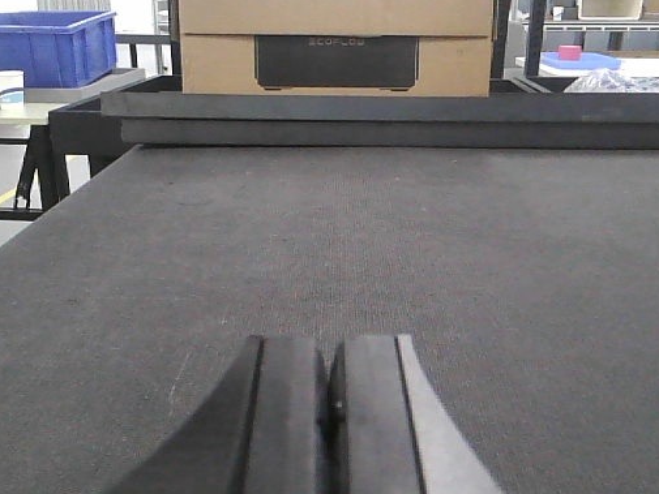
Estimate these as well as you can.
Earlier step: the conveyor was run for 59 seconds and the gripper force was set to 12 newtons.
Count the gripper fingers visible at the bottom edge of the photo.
There are two gripper fingers.

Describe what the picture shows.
A gripper points across an empty dark work surface toward a brown cardboard box with a black panel, with a blue bin in the left background.

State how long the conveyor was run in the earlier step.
59 seconds

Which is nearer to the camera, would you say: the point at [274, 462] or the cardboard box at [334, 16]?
The point at [274, 462].

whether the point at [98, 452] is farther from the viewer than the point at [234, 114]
no

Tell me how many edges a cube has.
A cube has twelve edges.

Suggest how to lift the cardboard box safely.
With support from underneath

